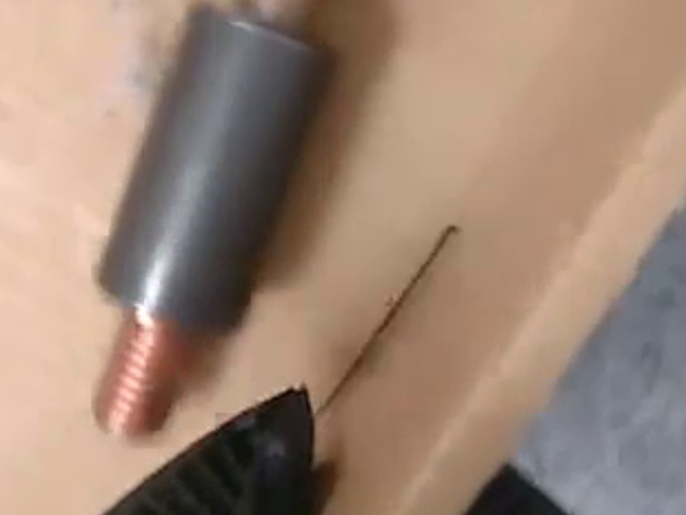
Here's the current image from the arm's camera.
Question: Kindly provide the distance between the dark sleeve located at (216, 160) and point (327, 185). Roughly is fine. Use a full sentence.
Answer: As the crow flies, the dark sleeve located at (216, 160) to point (327, 185) is 0.02 m.

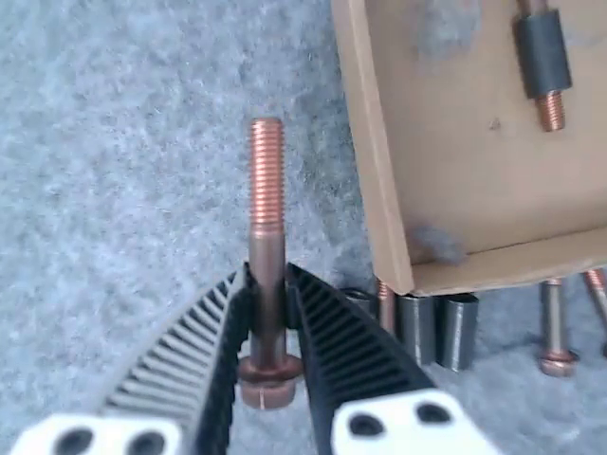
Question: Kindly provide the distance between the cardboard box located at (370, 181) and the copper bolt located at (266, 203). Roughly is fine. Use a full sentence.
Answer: As the crow flies, the cardboard box located at (370, 181) to the copper bolt located at (266, 203) is 0.06 m.

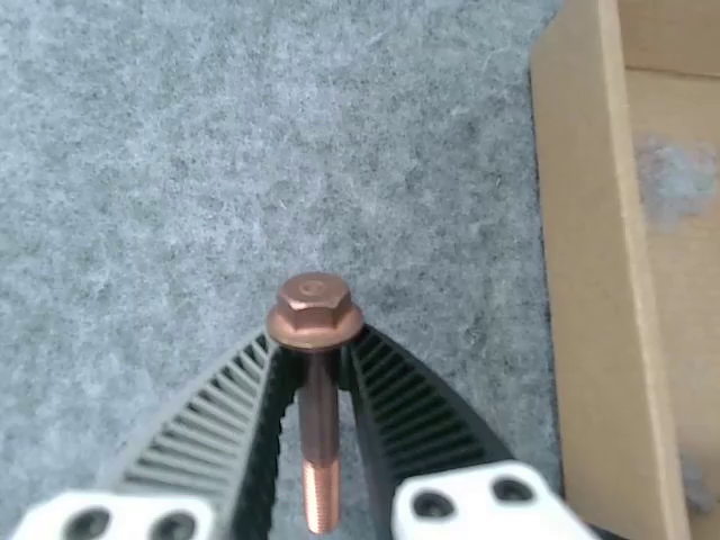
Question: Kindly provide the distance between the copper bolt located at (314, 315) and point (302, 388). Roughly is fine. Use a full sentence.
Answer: As the crow flies, the copper bolt located at (314, 315) to point (302, 388) is 0.02 m.

